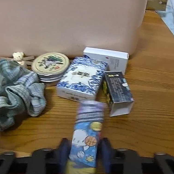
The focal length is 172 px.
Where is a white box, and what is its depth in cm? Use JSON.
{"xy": [106, 57], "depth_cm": 22.1}
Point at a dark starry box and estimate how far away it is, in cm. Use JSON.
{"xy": [118, 90], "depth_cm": 18.7}
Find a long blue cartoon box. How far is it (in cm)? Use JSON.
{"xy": [86, 138], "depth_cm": 13.1}
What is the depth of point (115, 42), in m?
0.23
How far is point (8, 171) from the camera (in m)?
0.07
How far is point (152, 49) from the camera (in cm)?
28.8
